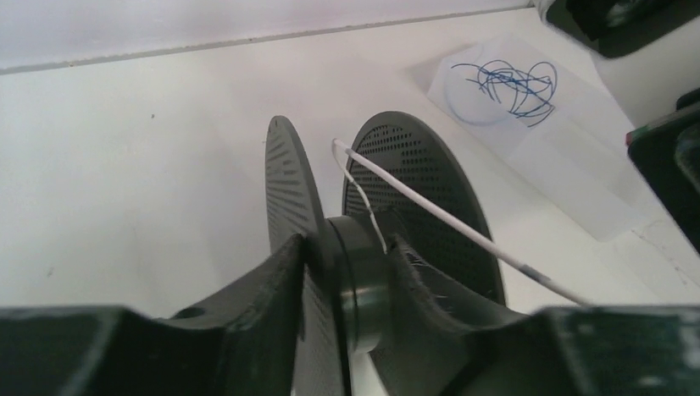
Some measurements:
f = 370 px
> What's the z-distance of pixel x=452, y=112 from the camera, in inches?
19.1
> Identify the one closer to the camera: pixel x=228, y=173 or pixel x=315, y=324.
pixel x=315, y=324
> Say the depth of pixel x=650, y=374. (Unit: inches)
1.2
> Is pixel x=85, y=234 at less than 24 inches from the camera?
Yes.
